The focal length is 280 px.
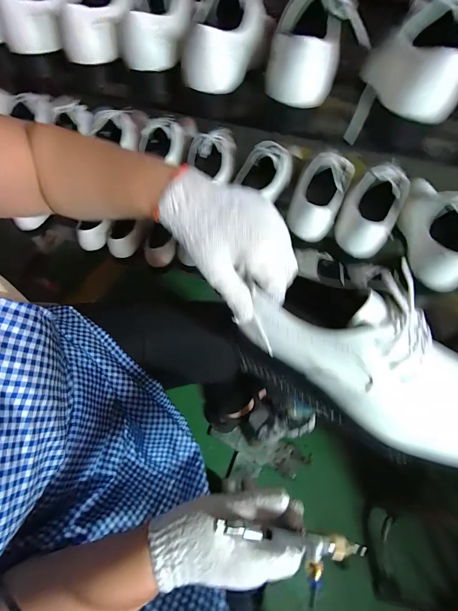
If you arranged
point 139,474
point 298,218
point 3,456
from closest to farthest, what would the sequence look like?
point 3,456 < point 139,474 < point 298,218

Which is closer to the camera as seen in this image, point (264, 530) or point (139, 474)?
point (264, 530)

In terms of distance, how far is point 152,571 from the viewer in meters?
0.234

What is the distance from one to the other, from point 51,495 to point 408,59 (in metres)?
0.681

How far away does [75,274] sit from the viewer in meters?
1.079

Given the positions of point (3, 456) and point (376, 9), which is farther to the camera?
point (376, 9)

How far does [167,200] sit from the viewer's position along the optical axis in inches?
9.20

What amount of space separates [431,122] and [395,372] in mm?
332

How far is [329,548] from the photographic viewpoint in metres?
0.260

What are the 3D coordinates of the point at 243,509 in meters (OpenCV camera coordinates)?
(0.011, 0.177, 0.246)

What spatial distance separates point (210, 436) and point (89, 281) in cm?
75.7

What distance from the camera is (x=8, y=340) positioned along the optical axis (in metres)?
0.209

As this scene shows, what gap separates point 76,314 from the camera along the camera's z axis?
46.0 cm

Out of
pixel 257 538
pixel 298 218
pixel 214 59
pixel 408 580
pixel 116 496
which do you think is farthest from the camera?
pixel 408 580

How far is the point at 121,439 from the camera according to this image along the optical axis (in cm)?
43.6

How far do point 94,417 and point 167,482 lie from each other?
0.563 ft

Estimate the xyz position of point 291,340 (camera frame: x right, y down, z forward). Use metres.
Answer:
(0.058, 0.033, 0.271)

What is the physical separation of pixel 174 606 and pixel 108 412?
0.250 meters

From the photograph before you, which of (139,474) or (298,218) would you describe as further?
(298,218)

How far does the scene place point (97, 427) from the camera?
0.402m

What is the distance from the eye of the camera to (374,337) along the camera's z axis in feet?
0.749

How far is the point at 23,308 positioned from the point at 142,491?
1.228 feet

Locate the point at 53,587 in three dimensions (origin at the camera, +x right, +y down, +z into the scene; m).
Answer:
(-0.154, 0.246, 0.233)
